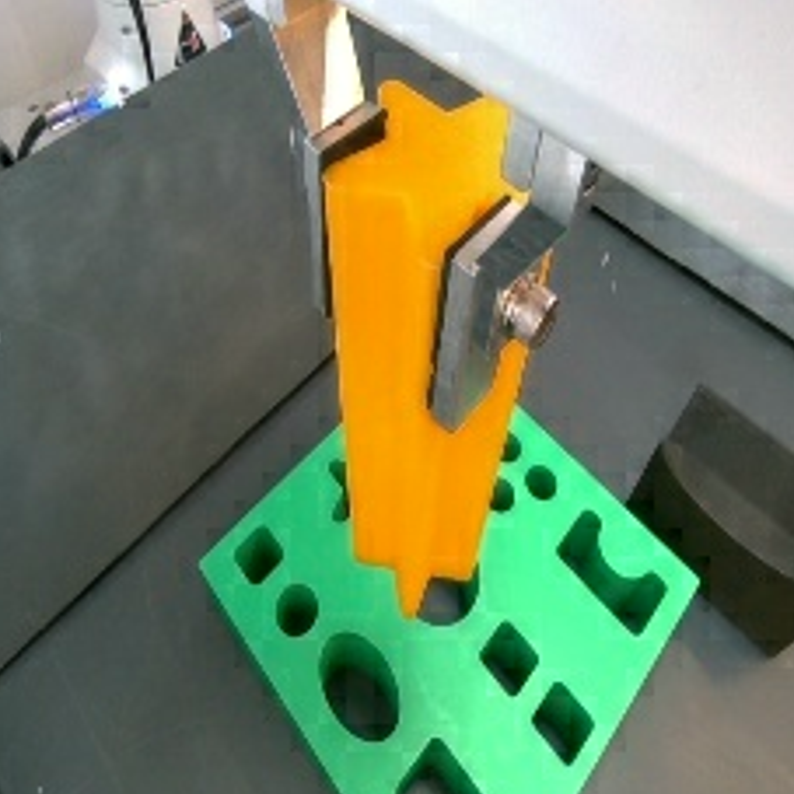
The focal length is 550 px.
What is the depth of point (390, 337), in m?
0.14
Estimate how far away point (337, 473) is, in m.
0.39
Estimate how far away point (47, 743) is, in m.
0.35
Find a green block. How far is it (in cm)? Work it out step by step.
Pixel: (501, 711)
Opposite edges: (322, 763), (599, 486)
Size in pixels = √((599 - 322)² + (763 - 486)²) = 392 px
Actual size ≈ 22.9 cm
Distance = focal length × actual size / size in pixels = 550 × 22.9 / 392 = 32.1 cm
